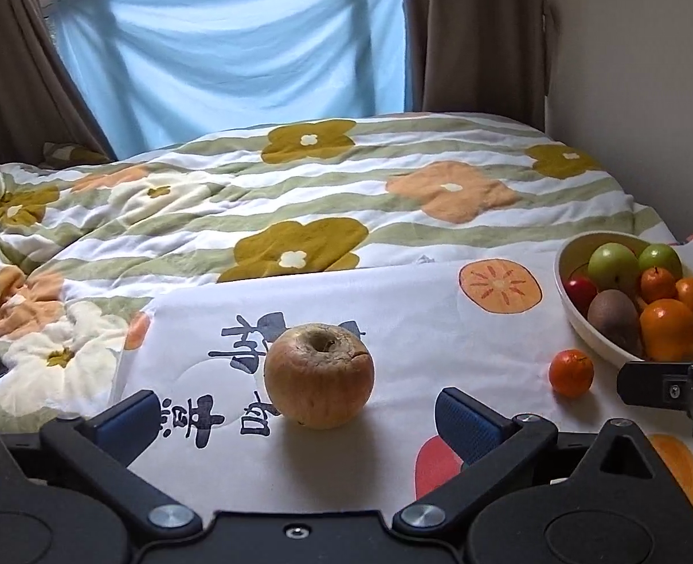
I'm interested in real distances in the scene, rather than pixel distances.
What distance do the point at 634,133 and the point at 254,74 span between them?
1.318 m

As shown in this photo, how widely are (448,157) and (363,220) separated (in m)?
0.384

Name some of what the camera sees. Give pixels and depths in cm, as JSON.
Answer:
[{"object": "white cloth", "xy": [418, 335], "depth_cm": 35.8}]

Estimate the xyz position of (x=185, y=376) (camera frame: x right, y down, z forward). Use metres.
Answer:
(-0.132, 0.078, 0.330)

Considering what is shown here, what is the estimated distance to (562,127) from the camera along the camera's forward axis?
4.460 feet

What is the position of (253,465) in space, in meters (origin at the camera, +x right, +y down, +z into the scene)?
(-0.061, 0.125, 0.267)

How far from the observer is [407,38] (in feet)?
4.547

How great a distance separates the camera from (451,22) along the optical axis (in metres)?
1.261

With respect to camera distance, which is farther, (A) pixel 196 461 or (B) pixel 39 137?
(B) pixel 39 137

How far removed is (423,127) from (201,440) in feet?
3.760

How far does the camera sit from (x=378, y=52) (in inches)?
58.43

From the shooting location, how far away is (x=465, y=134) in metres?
1.181

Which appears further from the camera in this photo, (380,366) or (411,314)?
(411,314)

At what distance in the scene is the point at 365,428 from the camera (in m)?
0.290

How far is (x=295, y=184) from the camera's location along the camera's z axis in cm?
100.4

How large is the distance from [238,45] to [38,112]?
2.754 ft

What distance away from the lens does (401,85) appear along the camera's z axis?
158.1 centimetres
